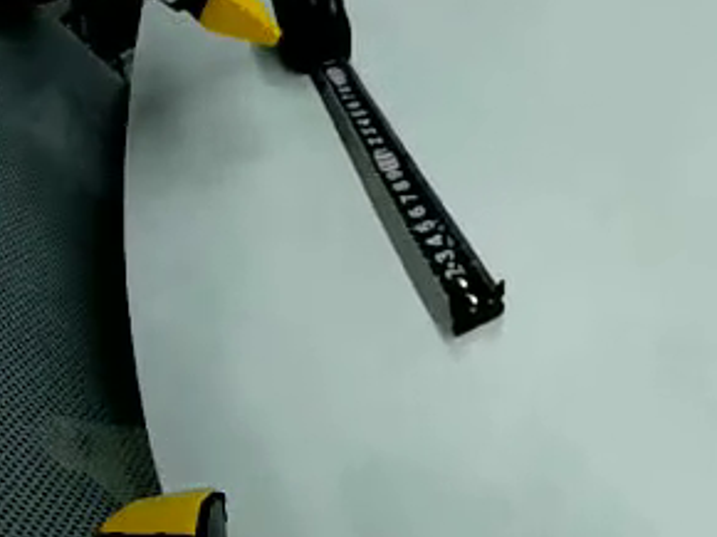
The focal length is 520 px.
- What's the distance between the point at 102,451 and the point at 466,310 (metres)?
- 0.188 metres
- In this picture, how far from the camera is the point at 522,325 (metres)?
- 0.212 metres
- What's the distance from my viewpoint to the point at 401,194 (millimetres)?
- 254 millimetres
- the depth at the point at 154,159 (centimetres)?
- 33.0 centimetres
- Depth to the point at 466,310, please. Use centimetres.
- 21.0 centimetres
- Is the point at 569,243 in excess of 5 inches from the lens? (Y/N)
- Y
